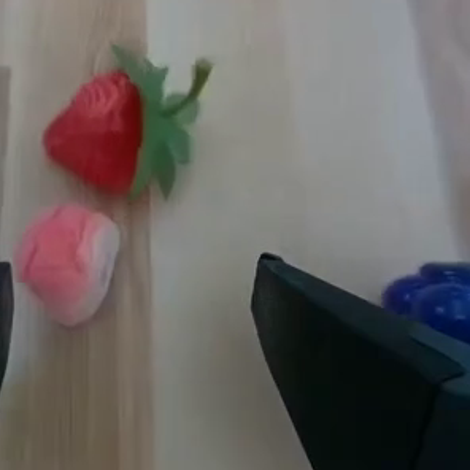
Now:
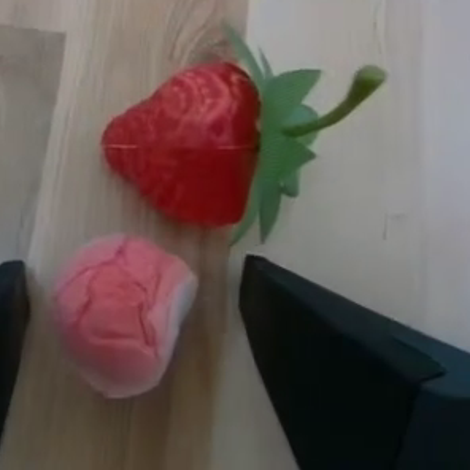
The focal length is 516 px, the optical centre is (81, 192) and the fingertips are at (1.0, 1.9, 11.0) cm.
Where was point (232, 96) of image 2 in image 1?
[120, 94]
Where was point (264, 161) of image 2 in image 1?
[146, 137]
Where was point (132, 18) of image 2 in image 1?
[58, 47]
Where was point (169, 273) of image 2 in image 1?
[90, 223]
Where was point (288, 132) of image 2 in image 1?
[164, 114]
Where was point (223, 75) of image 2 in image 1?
[114, 80]
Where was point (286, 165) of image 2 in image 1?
[167, 139]
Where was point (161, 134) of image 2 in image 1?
[77, 127]
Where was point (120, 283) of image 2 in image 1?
[56, 233]
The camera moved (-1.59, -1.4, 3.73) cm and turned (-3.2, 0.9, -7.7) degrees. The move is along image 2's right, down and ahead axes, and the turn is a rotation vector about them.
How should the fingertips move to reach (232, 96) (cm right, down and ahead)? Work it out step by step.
Match in image 1: (120, 94)
Lens distortion: small
With the camera's turn undone = (120, 94) rotated by (3.2, -0.9, 7.7) degrees = (127, 70)
Disparity in x = 127 - 232 = -105 px
Pixels from centre = 127 - 81 = 46 px
Depth = (focal length * move right - pixels from centre * move ahead) / disparity = (516 * (-1.59) - 46 * 3.73) / (-105) = (-820.44 - 171.58) / (-105) = -992.02 / (-105) = 9.4 cm
Right of the camera = (x - centre x) * depth / focal length = (232 - 81) * 9.4 / 516 = 2.8 cm
Down from the camera = (y - centre y) * depth / focal length = (96 - 192) * 9.4 / 516 = -1.7 cm
Offset = (right, down, depth) - fingertips = (2.8, -1.7, 9.4) - (1.0, 1.9, 11.0) = (1.8, -3.6, -1.6) cm
Between the fingers? no
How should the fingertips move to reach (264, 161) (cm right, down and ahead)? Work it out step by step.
Match in image 1: (146, 137)
Lens distortion: small
With the camera's turn undone = (146, 137) rotated by (3.2, -0.9, 7.7) degrees = (147, 117)
Disparity in x = 147 - 264 = -117 px
Pixels from centre = 147 - 81 = 66 px
Depth = (focal length * move right - pixels from centre * move ahead) / disparity = (516 * (-1.59) - 66 * 3.73) / (-117) = (-820.44 - 246.18) / (-117) = -1066.62 / (-117) = 9.1 cm
Right of the camera = (x - centre x) * depth / focal length = (264 - 81) * 9.1 / 516 = 3.2 cm
Down from the camera = (y - centre y) * depth / focal length = (161 - 192) * 9.1 / 516 = -0.5 cm
Offset = (right, down, depth) - fingertips = (3.2, -0.5, 9.1) - (1.0, 1.9, 11.0) = (2.2, -2.4, -1.9) cm
Between the fingers? no
